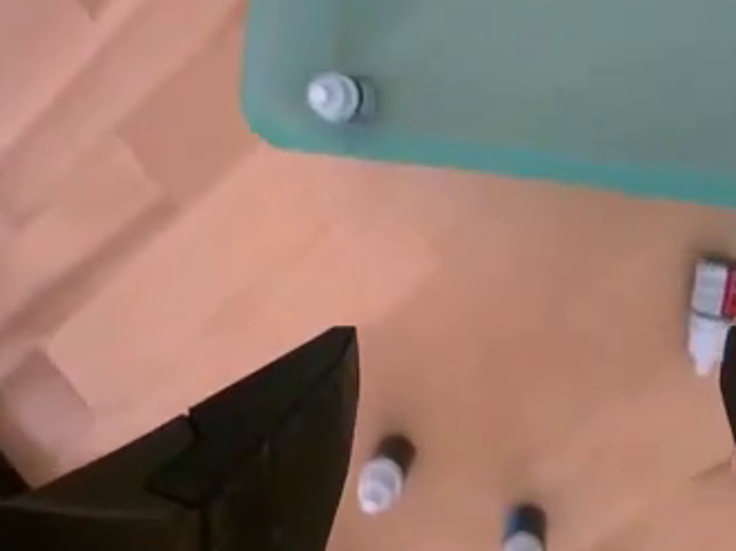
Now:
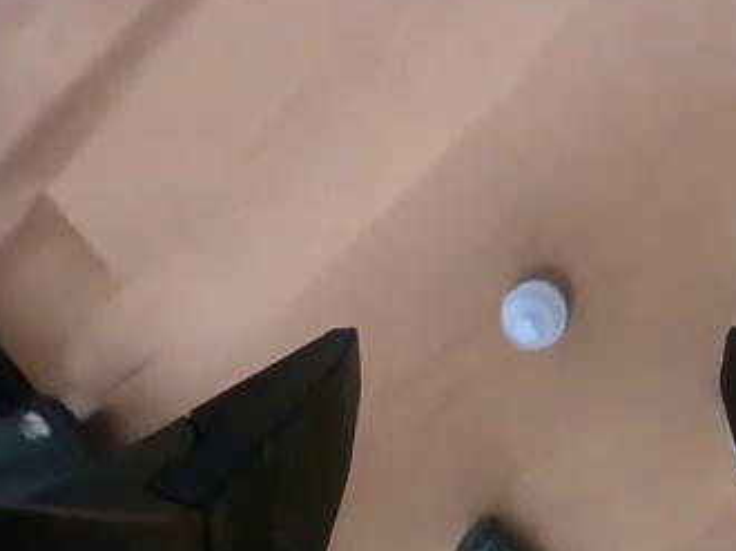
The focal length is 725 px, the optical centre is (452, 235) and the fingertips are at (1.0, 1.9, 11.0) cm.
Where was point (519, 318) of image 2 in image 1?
[368, 489]
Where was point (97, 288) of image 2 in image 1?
[77, 417]
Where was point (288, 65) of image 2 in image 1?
[225, 281]
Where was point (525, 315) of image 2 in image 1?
[372, 487]
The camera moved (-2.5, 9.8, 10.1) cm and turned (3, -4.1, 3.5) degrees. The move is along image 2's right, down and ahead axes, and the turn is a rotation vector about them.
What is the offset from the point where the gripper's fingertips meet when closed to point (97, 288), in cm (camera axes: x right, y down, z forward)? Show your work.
In image 1: (77, 417)
Lens distortion: small
With the camera's turn undone = (77, 417) rotated by (-3, 4.1, -3.5) degrees = (148, 472)
Disparity in y = 472 - 288 = 184 px
Pixels from centre = 472 - 235 = 237 px
Depth = (focal length * move down - pixels from centre * move ahead) / disparity = (725 * 9.8 - 237 * 10.1) / 184 = (7105 - 2393.7) / 184 = 4711.3 / 184 = 25.6 cm
Right of the camera = (x - centre x) * depth / focal length = (97 - 452) * 25.6 / 725 = -12.5 cm
Down from the camera = (y - centre y) * depth / focal length = (288 - 235) * 25.6 / 725 = 1.9 cm
From the fingertips = (right, down, depth) - fingertips = (-12.5, 1.9, 25.6) - (1.0, 1.9, 11.0) = (-13.5, 0.0, 14.6) cm
Would closing now pinch that exact spot? no
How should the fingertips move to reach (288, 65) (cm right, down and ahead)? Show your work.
In image 1: (225, 281)
Lens distortion: small
With the camera's turn undone = (225, 281) rotated by (-3, 4.1, -3.5) degrees = (284, 330)
Disparity in y = 330 - 65 = 265 px
Pixels from centre = 330 - 235 = 95 px
Depth = (focal length * move down - pixels from centre * move ahead) / disparity = (725 * 9.8 - 95 * 10.1) / 265 = (7105 - 959.5) / 265 = 6145.5 / 265 = 23.2 cm
Right of the camera = (x - centre x) * depth / focal length = (288 - 452) * 23.2 / 725 = -5.2 cm
Down from the camera = (y - centre y) * depth / focal length = (65 - 235) * 23.2 / 725 = -5.4 cm
From the fingertips = (right, down, depth) - fingertips = (-5.2, -5.4, 23.2) - (1.0, 1.9, 11.0) = (-6.2, -7.3, 12.2) cm
Would closing now pinch that exact spot? no
